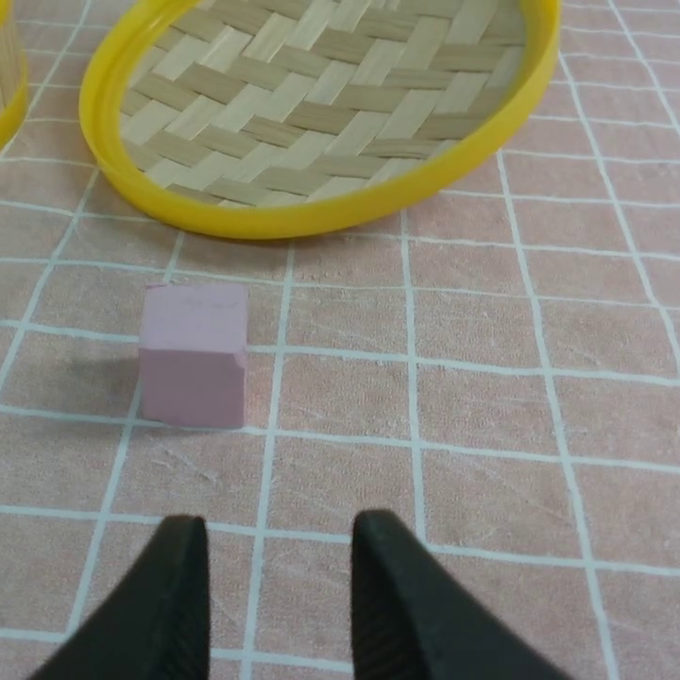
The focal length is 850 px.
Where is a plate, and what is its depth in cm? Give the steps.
Location: (286, 114)
Opposite edges: (80, 119), (526, 119)
Span in pixels = 526 − 80 = 446 px
Real span ≈ 20.2 cm
Distance from the camera = focal length × real span ÷ span in pixels = 850 × 20.2 ÷ 446 = 38.5 cm
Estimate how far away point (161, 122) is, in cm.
42.3
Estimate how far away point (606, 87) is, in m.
0.476
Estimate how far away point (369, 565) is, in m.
0.101
